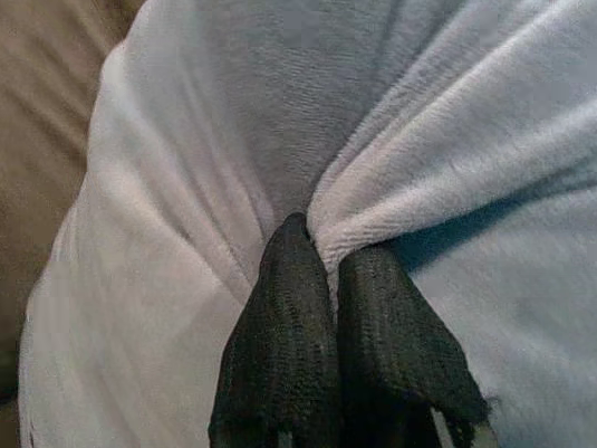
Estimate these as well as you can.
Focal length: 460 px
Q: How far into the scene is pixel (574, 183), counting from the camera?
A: About 7.7 cm.
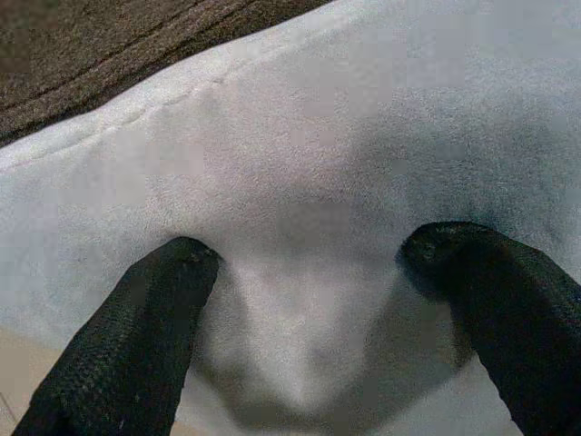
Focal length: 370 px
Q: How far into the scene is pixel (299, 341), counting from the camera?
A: About 10.9 cm.
